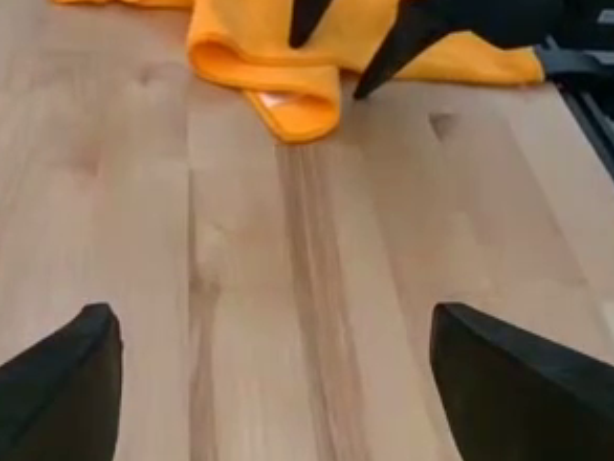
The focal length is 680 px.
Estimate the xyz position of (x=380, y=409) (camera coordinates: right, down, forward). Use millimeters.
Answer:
(28, 71, 278)

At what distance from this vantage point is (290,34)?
41.9cm

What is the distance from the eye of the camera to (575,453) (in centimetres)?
7.5

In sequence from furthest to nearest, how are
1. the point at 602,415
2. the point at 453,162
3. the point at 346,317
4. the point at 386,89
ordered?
the point at 386,89, the point at 453,162, the point at 346,317, the point at 602,415

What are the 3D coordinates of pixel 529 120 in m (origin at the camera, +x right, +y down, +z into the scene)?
(0.130, -0.066, 0.428)

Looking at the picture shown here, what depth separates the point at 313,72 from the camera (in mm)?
410

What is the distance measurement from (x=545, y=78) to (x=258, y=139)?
0.201 meters

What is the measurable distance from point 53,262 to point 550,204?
0.256m

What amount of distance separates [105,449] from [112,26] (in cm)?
39.3

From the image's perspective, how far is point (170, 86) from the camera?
0.399 metres

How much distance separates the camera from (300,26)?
41.4 cm

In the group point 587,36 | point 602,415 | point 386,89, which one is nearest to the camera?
point 602,415

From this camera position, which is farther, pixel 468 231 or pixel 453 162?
pixel 453 162

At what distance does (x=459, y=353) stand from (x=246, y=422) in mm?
180

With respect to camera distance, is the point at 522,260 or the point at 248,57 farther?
the point at 248,57

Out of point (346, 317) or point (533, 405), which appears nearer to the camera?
point (533, 405)

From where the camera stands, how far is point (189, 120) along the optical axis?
1.253 feet

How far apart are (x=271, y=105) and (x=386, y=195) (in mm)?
87

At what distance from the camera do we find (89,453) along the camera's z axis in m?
0.085

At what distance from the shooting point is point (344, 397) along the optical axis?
0.279 metres

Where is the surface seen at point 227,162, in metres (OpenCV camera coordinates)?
(-0.044, -0.036, 0.362)

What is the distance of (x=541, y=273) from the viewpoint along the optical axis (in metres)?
0.343

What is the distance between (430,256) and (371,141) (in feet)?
0.280
